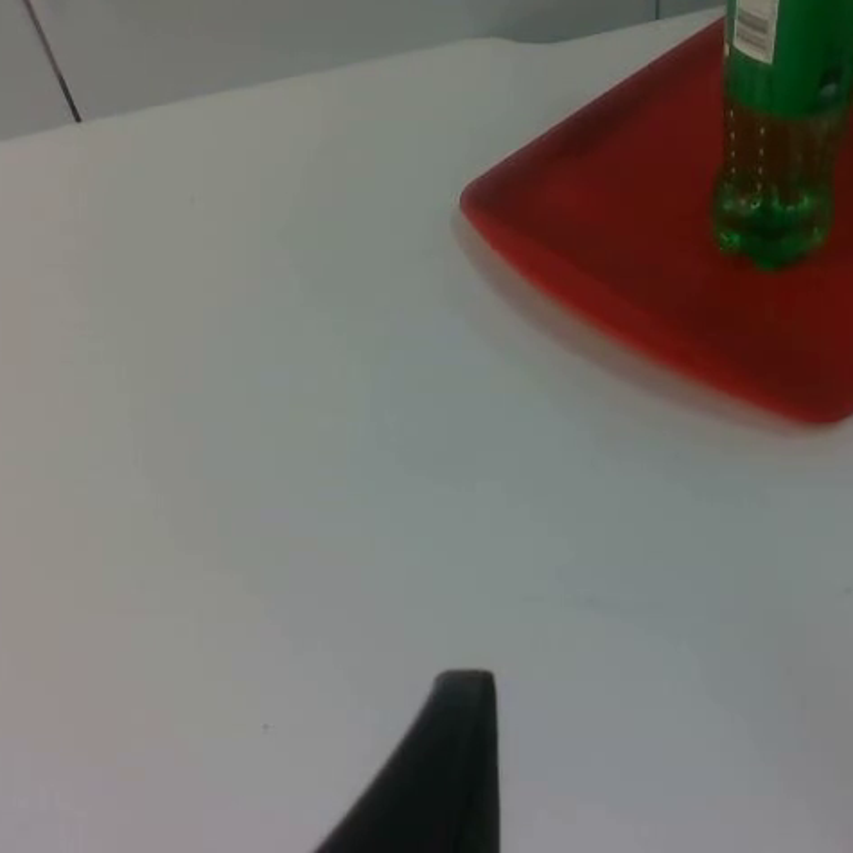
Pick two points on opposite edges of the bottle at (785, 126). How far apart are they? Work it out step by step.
Physical size: about 5.5 cm
Endpoints: (724, 122), (842, 131)
Apparent size = sqrt((842 - 724)^2 + (131 - 122)^2) = 118 px
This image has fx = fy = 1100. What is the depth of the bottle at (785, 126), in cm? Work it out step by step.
Distance from the camera = focal length * physical size / apparent size = 1100 * 5.5 / 118 = 51.3 cm
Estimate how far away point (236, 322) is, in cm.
58.2
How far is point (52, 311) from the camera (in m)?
0.59
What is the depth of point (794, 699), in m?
0.43
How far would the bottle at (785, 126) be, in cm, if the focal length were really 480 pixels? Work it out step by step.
Distance from the camera = focal length * physical size / apparent size = 480 * 5.5 / 118 = 22.4 cm
